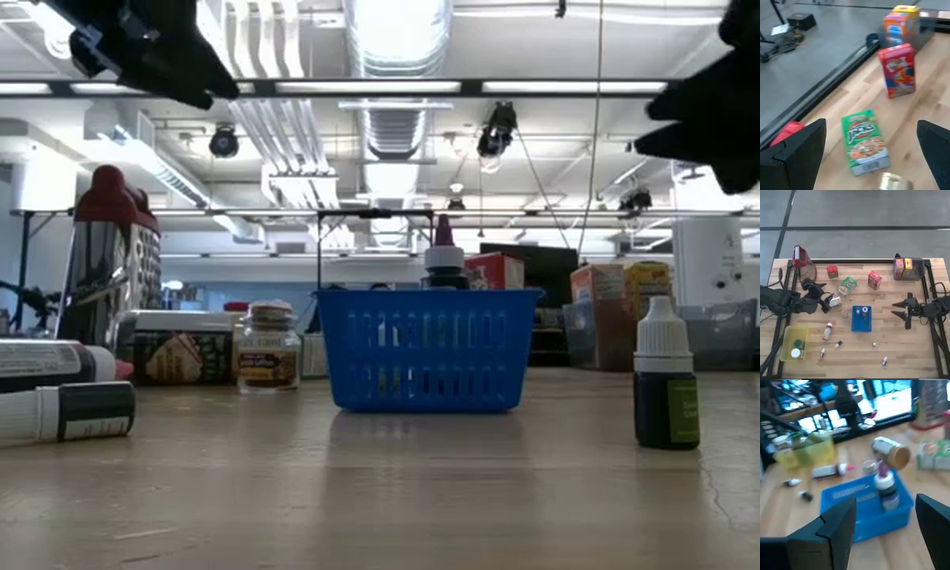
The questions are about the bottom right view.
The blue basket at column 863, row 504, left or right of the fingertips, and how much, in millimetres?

Left 32 millimetres

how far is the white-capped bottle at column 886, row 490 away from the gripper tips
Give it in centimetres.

15.2 centimetres

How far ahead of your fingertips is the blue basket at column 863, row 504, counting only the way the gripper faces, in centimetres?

22.2 centimetres

